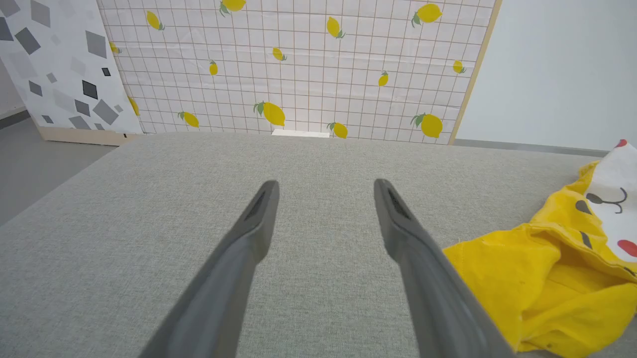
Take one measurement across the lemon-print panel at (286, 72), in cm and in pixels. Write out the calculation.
Physical size: about 125.4 cm
Opposite edges: (119, 72), (477, 72)
Size in pixels = 477 - 119 = 358 px
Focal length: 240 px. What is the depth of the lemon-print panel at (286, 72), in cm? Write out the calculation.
Depth = focal length * physical size / size in pixels = 240 * 125.4 / 358 = 84.1 cm
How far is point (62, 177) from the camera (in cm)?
86.4
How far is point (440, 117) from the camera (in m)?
0.87
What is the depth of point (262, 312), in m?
0.17
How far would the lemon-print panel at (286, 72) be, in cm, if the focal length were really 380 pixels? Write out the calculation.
Depth = focal length * physical size / size in pixels = 380 * 125.4 / 358 = 133.1 cm
